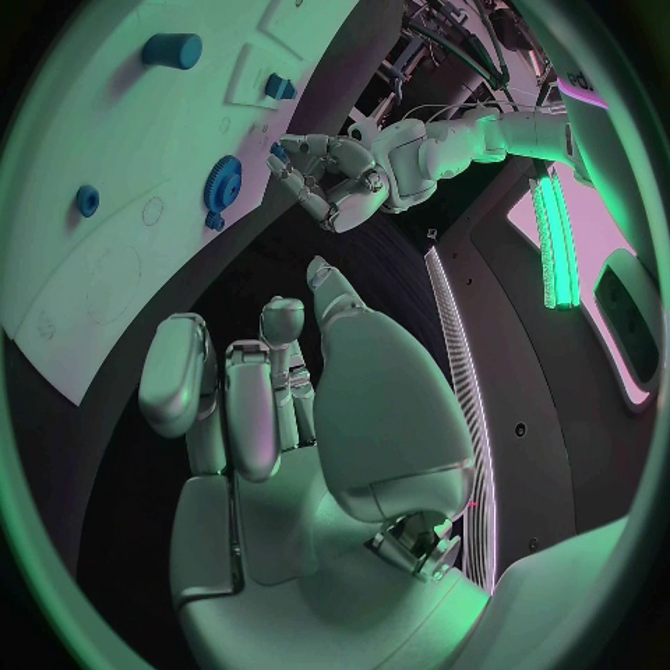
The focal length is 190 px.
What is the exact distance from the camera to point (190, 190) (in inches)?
5.50

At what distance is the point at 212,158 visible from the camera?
0.143 m

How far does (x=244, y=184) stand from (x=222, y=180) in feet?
0.279

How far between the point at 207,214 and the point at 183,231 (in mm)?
42

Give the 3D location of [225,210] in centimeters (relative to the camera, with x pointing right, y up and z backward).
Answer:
(-15.4, 14.6, -22.8)

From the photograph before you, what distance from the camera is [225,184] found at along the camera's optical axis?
17.1 cm

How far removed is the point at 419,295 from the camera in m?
2.090

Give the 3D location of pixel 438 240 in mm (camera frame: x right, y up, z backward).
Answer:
(2002, 1368, -2926)

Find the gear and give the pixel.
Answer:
[222, 183]

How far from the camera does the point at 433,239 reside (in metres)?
2.920

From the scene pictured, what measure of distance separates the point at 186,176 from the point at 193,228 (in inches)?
2.49

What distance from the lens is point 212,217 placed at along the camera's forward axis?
0.195m

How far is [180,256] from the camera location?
17.9 cm

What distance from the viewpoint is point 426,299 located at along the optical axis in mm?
2221
